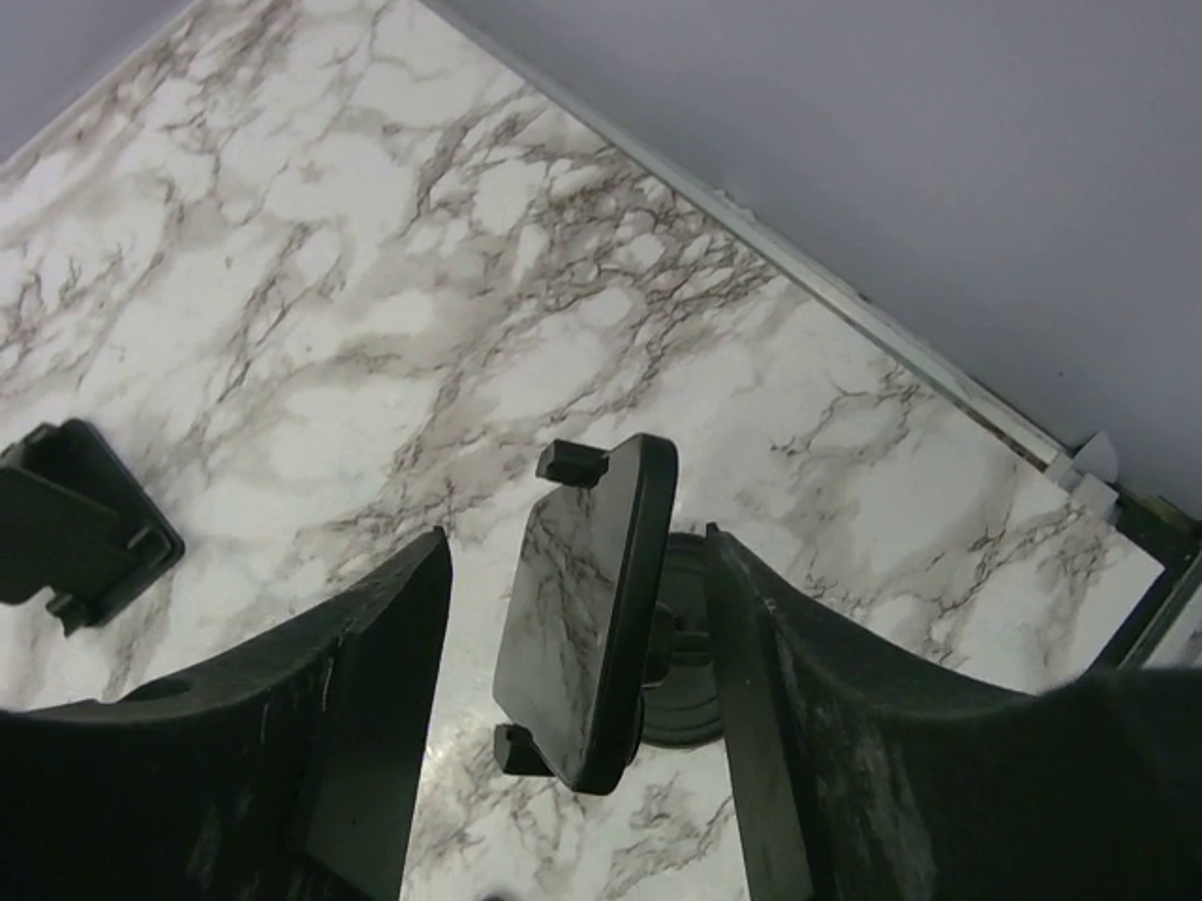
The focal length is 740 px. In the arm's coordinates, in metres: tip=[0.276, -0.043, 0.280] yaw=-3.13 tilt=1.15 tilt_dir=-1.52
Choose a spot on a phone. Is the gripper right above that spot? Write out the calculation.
Phone: pixel (586, 620)
Spot straight below the gripper: (582, 559)
Gap right in the image ≈ 0.001 m
Gap up in the image ≈ -0.013 m
Image right, in the arm's axes = (cos(yaw), sin(yaw)) = (cos(-3.13), sin(-3.13)) = (-1.000, -0.012)
Image up, in the arm's axes = (-sin(yaw), cos(yaw)) = (0.012, -1.000)
Move = gap right × image right + gap up × image up = 0.001 × (-1.000, -0.012) + (-0.013) × (0.012, -1.000) = (-0.001, 0.013) m
Goal = tip + move = (0.276, -0.043) + (-0.001, 0.013) = (0.275, -0.030) m
Distance to move = √((-0.001)² + 0.013²) = 0.013 m
Lined up (within 0.02 m)? 0.013 < 0.02, so yes
